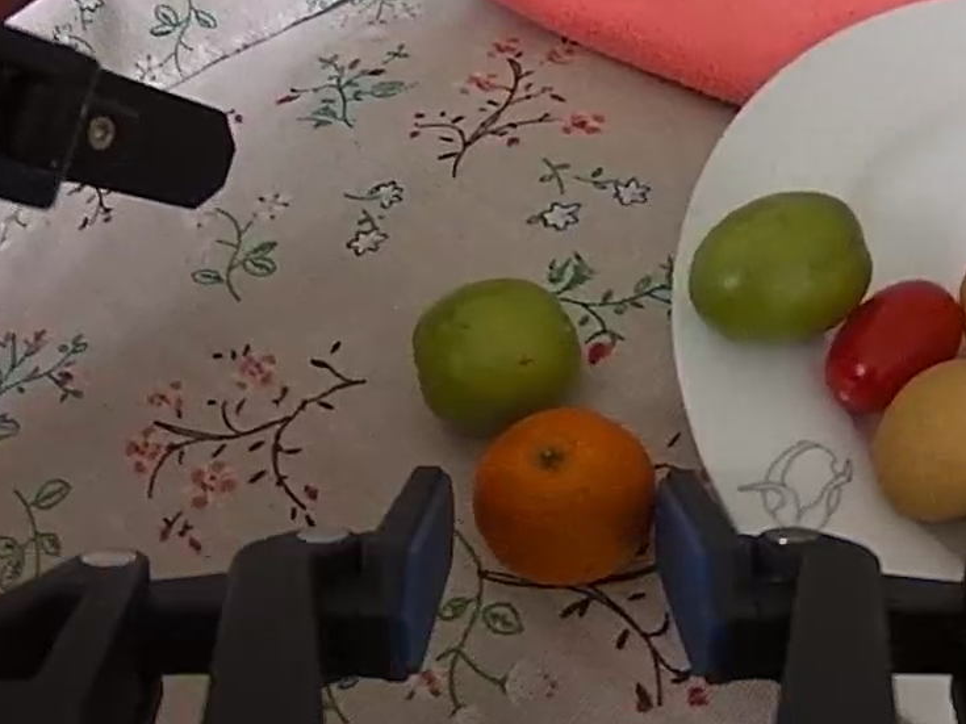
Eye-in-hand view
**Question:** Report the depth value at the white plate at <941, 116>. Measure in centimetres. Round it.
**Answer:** Around 22 cm.

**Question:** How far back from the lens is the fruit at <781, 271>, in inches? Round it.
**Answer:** Roughly 7 in.

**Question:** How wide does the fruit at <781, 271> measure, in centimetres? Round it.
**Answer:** Best guess: 3 cm.

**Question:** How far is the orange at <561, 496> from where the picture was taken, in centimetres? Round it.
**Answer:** The orange at <561, 496> sits about 14 cm away.

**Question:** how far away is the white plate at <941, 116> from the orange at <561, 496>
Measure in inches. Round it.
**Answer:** It's about 6 in.

